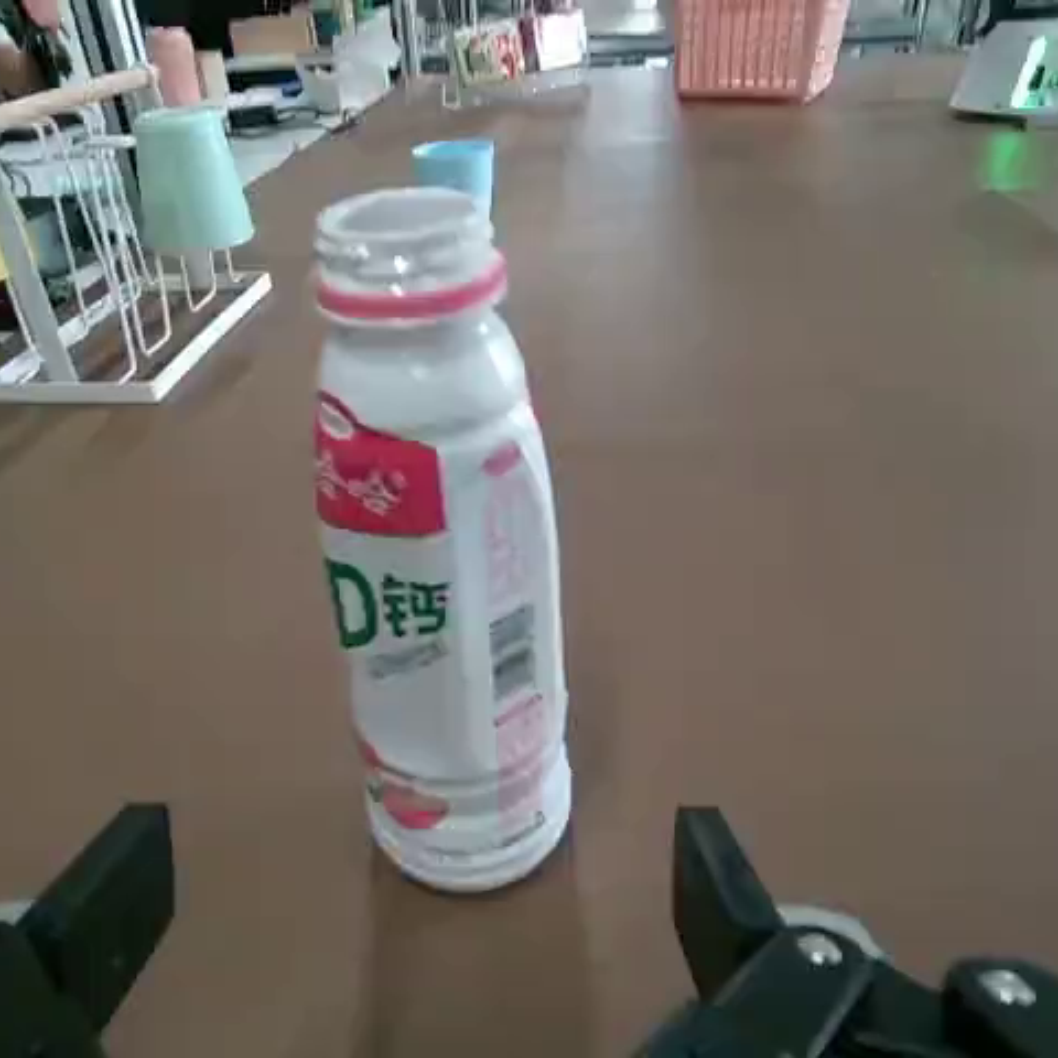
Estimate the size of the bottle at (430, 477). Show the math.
Physical span: about 19.6 cm
Opposite edges: (392, 188), (486, 889)
Apparent span = sqrt((486 - 392)^2 + (889 - 188)^2) = 707 px
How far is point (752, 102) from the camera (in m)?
1.346
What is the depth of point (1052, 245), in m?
0.705
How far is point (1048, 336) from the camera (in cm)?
56.6
